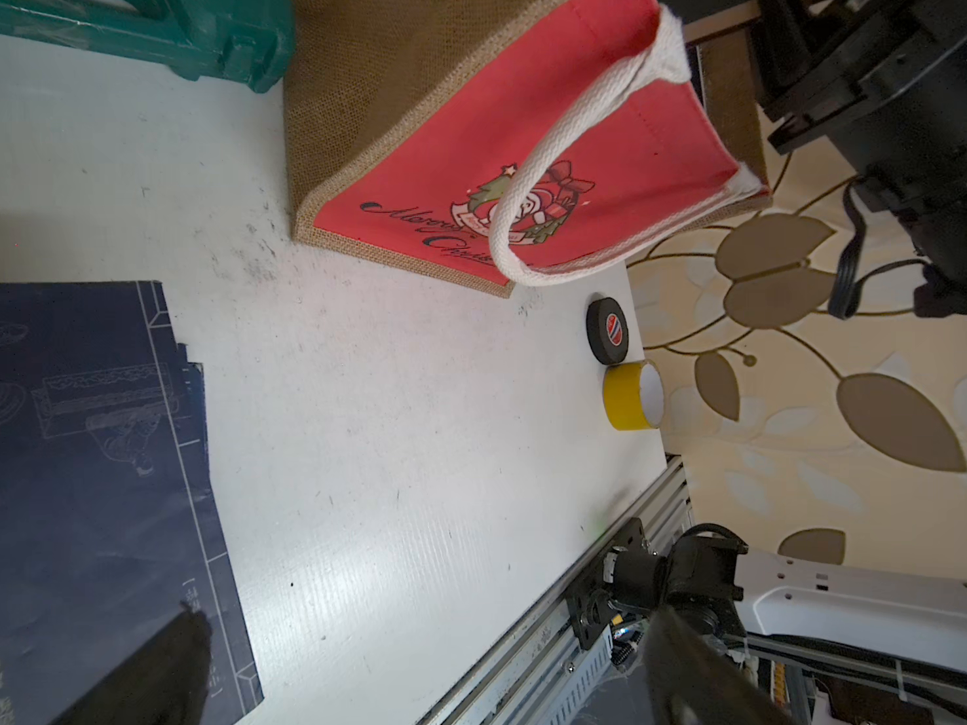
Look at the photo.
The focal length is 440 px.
Ignoring sideways offset, the green tool case seen at (209, 35) is ahead of the fingertips along the tool axis by 24.7cm.
The along-axis distance from the fingertips to the canvas bag seen at (471, 114) works out to 19.5cm.
Laterally, the canvas bag seen at (471, 114) lies away from the gripper tips by 2.2cm right.
To bring the tool in line with the green tool case seen at (209, 35), nudge it left.
